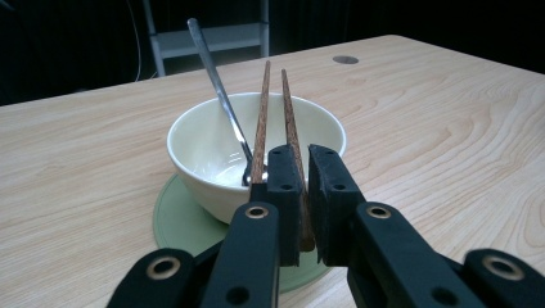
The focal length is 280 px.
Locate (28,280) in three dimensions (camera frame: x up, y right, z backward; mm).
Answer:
(-80, -155, -176)

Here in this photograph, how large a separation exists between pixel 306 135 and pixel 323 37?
194.4 cm

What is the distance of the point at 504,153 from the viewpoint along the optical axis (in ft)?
0.981

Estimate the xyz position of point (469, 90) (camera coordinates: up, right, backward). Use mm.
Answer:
(100, 309, -434)

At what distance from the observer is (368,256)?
2.56 inches

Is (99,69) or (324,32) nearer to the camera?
(99,69)

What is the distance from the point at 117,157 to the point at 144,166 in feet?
0.115

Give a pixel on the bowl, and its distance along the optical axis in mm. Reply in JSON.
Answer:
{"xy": [202, 157], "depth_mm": 227}

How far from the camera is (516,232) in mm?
214

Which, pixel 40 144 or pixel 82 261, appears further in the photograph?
pixel 40 144

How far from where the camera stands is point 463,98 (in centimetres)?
41.0

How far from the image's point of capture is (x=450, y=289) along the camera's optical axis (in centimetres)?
4.8

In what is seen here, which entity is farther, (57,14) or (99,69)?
(99,69)

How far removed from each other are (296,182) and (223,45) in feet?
6.028

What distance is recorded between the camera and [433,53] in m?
0.588

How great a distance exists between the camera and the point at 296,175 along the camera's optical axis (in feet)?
0.293

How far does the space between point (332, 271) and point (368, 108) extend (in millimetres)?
252

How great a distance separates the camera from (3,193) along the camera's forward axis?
0.235 metres
